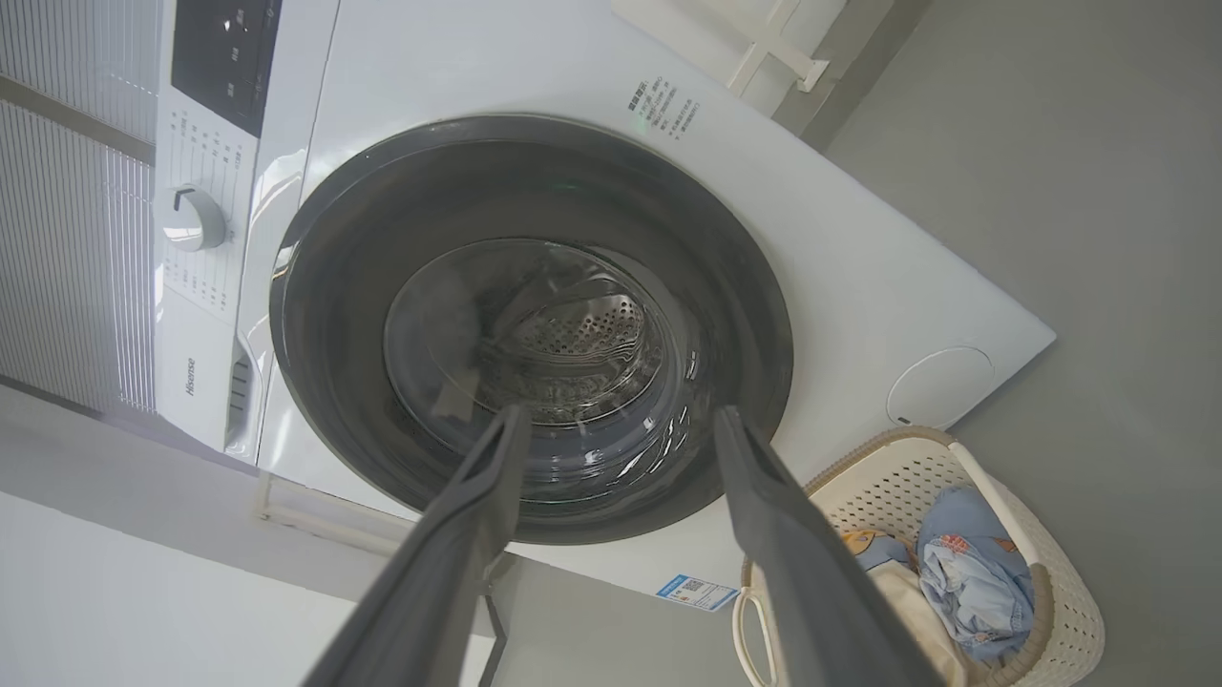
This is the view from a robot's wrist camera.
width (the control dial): 5cm
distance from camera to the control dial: 38cm
